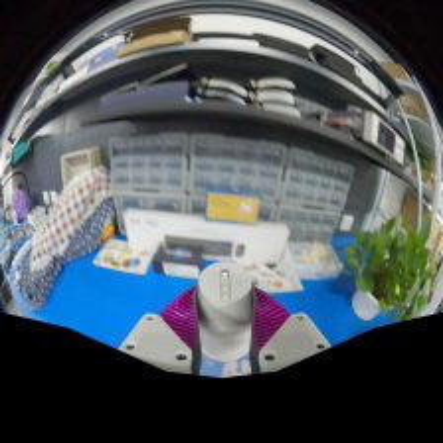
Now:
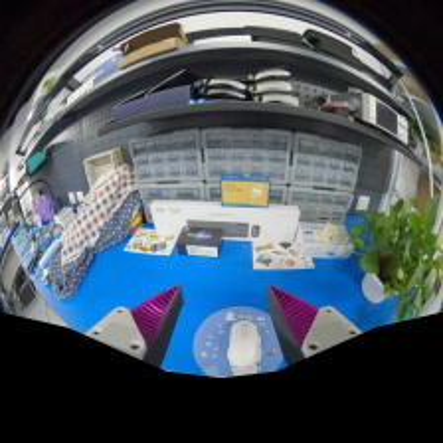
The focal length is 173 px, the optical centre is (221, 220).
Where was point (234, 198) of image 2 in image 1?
[220, 213]
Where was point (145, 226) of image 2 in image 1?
[117, 238]
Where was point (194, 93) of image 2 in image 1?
[191, 92]
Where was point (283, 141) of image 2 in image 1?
[277, 155]
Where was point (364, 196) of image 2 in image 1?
[349, 216]
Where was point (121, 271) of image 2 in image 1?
[90, 287]
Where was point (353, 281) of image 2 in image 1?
[343, 300]
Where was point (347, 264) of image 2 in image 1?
[337, 283]
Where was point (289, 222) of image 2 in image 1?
[277, 241]
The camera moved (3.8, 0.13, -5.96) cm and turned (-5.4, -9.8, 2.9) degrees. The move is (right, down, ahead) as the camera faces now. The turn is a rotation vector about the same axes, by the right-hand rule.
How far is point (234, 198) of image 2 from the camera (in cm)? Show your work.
In image 1: (220, 213)
Lens distortion: small
Without the rotation = (220, 213) rotated by (5.4, 9.8, -2.9) degrees = (249, 196)
Disparity in x = 249 - 234 = 15 px
Pixels from centre = 249 - 221 = 28 px
Depth = (focal length * move right - pixels from centre * move ahead) / disparity = (173 * 3.8 - 28 * (-5.96)) / 15 = (657.4 - (-166.88)) / 15 = 824.28 / 15 = 55.0 cm
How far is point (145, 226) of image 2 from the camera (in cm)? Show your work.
In image 1: (117, 238)
Lens distortion: too large to triangulate
Depth ~ 73.0 cm
